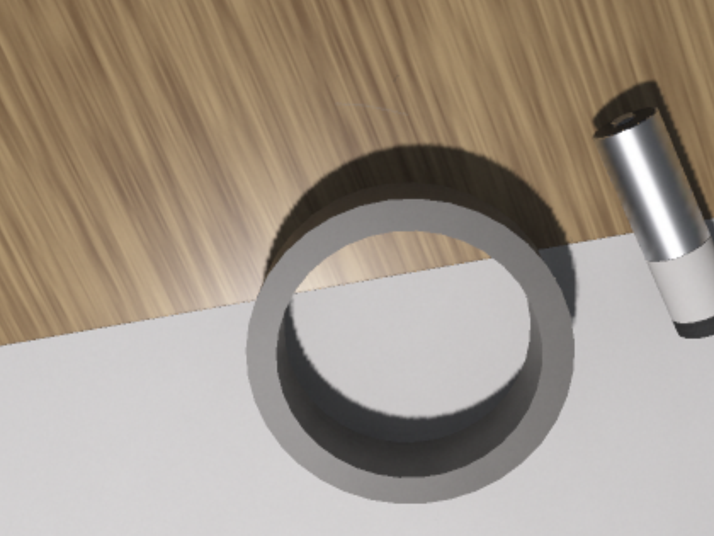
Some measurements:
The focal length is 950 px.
The 3D distance between the battery at [667, 223] and pixel [96, 467] comes to twenty centimetres.
The battery at [667, 223] appears at a camera distance of twenty-seven centimetres.
The distance between the lens and pixel [657, 467] is thirty-one centimetres.
The camera is separated from pixel [556, 77] by twenty-eight centimetres.
From where the picture was taken, pixel [531, 509] is about thirty-one centimetres away.
From the lens, pixel [12, 222] is about twenty-nine centimetres away.
The distance from the camera to pixel [96, 467] is thirty-one centimetres.
Pixel [215, 453] sits thirty-one centimetres from the camera.
